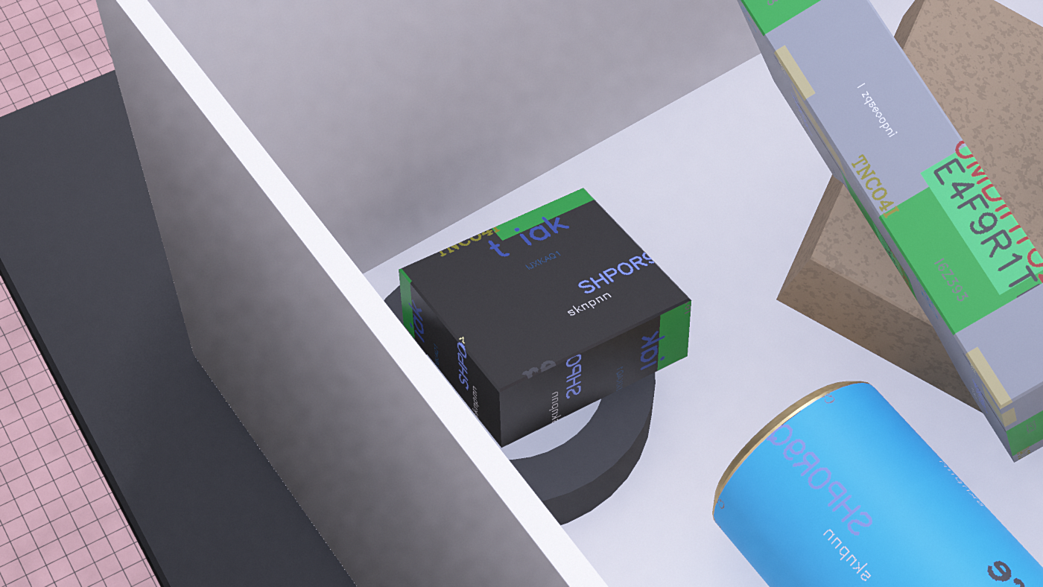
Along the camera's viewing axis, the box near (x=544, y=315) is 656 millimetres out.
Comparing how far pixel (x=246, y=274) and pixel (x=495, y=33) are from the camera, the nearer is pixel (x=246, y=274).
The z-distance from the camera to pixel (x=641, y=575) is 671 millimetres.
Comparing pixel (x=935, y=239) with pixel (x=423, y=327), the nearer to the camera is pixel (x=935, y=239).
The camera is separated from pixel (x=807, y=424) by 622 millimetres.
Pixel (x=669, y=212) has a depth from the camera of 763 millimetres.
Going straight from pixel (x=495, y=33) to the box near (x=544, y=315) covers 108 millimetres.
